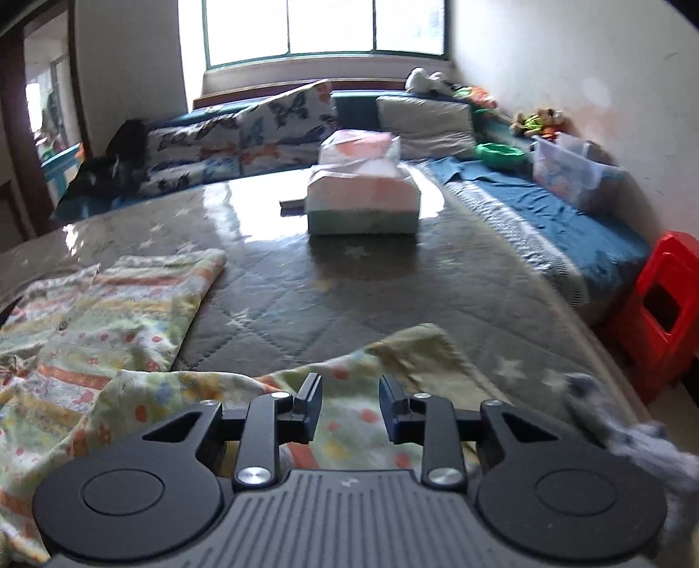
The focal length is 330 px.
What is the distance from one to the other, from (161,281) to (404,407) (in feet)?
0.907

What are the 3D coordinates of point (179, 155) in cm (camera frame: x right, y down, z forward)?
(-94.8, -82.2, 151.5)

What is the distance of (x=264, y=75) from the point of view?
1.987 meters

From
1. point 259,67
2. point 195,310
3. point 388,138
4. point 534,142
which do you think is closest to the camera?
point 195,310

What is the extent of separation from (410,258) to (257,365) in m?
0.174

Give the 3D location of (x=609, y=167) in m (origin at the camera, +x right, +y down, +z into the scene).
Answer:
(1.116, -0.578, 0.965)

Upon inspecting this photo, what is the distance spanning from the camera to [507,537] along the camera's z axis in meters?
0.037

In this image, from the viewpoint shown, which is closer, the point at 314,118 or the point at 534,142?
the point at 534,142

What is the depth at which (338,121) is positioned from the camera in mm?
1707

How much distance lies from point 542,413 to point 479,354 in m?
0.062

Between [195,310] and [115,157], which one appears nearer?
[195,310]

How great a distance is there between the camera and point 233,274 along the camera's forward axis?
293mm

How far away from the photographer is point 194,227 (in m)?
0.379

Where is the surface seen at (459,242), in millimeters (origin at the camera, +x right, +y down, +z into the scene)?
(118, -64, 329)

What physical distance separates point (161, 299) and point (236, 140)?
1.653 m

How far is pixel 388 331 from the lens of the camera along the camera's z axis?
0.762ft

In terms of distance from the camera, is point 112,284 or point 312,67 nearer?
point 112,284

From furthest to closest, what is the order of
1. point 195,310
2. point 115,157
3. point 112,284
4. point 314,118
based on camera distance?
point 314,118, point 115,157, point 112,284, point 195,310

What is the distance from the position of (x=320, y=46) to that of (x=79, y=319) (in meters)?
2.764

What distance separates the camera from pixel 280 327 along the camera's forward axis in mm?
238

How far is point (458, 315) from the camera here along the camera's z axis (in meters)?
0.243

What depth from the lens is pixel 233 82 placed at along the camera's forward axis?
196.3 centimetres

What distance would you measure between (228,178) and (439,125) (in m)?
1.246
